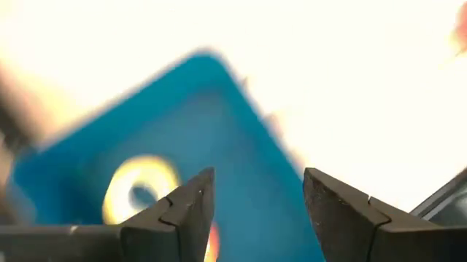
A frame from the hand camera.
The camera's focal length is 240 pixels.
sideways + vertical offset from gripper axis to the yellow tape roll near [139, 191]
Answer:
left by 10.6 centimetres, down by 8.0 centimetres
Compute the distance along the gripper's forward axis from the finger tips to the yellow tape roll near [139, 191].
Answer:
10.6 centimetres
